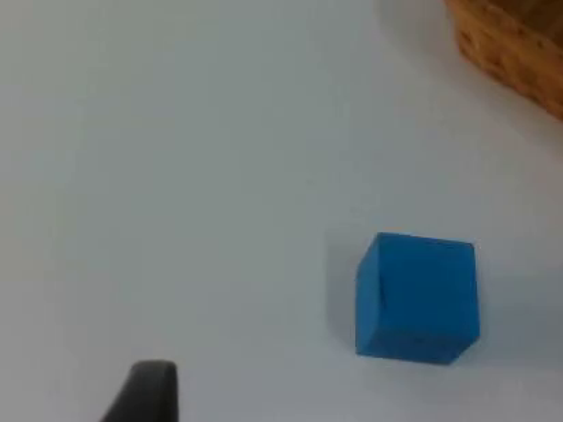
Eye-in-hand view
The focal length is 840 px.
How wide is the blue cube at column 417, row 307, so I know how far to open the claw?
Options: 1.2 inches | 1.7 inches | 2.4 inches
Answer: 2.4 inches
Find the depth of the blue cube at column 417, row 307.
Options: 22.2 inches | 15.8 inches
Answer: 15.8 inches
